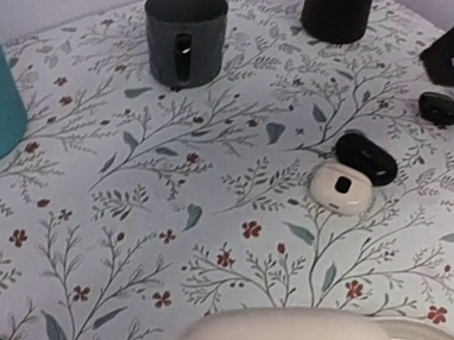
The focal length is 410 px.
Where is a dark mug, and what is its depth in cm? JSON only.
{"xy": [185, 55], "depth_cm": 36.3}
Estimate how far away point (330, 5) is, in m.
0.52
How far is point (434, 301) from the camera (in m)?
0.31
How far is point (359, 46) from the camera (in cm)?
56.1
